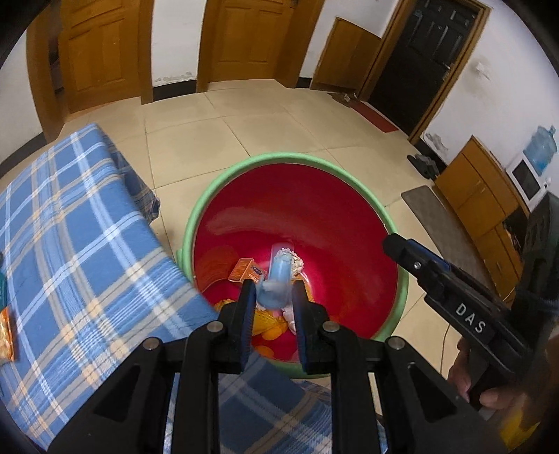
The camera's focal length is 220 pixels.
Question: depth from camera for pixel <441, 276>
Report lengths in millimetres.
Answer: About 94 mm.

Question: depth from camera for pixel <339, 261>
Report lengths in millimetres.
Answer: About 358 mm.

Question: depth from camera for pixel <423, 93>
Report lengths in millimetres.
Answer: About 1523 mm.

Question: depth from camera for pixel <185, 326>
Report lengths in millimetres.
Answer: About 124 mm.

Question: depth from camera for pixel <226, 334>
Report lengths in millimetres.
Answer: About 75 mm.

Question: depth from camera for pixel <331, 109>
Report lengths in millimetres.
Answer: About 1677 mm.

